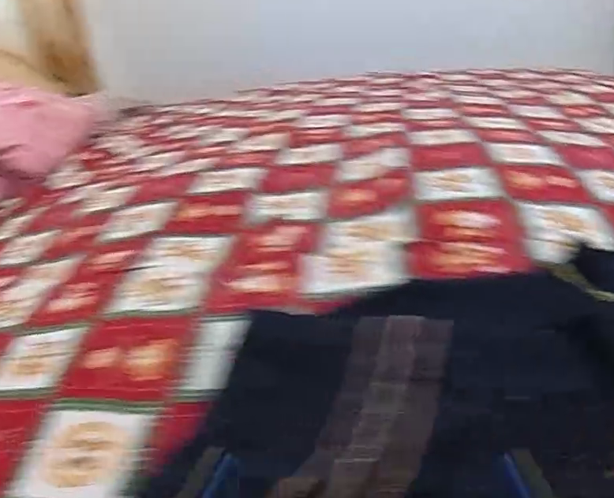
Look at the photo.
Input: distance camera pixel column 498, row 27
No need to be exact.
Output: ~187 cm
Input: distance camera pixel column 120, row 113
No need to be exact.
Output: ~139 cm
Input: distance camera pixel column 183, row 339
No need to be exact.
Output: ~34 cm
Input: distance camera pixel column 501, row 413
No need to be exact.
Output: ~21 cm
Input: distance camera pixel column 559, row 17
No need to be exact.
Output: ~182 cm
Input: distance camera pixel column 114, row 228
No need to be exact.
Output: ~56 cm
